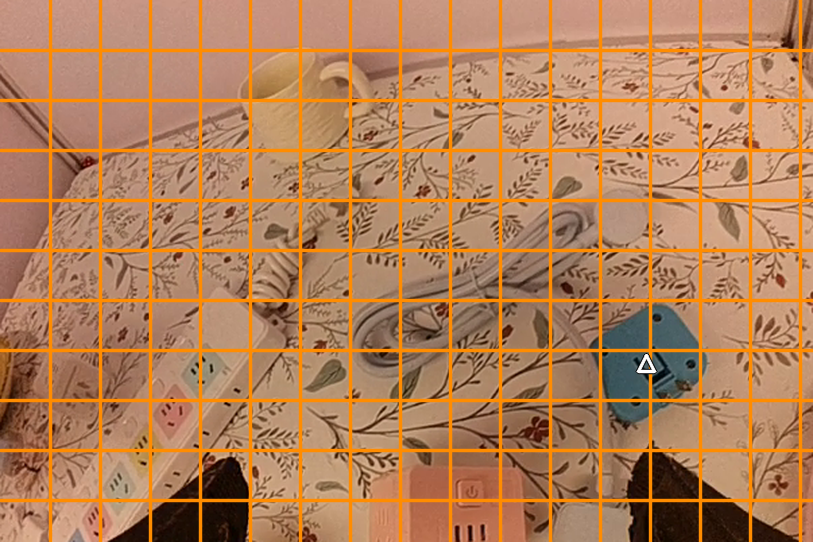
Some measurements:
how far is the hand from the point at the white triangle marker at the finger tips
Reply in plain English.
The Euclidean distance from the gripper fingertips to the point at the white triangle marker is 19 cm.
